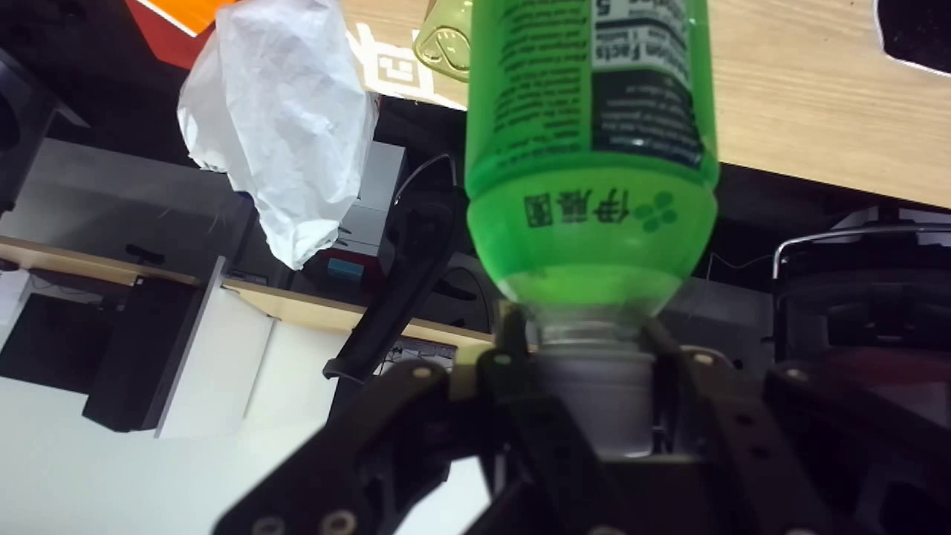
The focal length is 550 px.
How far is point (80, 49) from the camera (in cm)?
209.4
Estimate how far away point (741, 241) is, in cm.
255.1
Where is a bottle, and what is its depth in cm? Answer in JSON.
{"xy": [592, 168], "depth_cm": 13.0}
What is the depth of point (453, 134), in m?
2.11
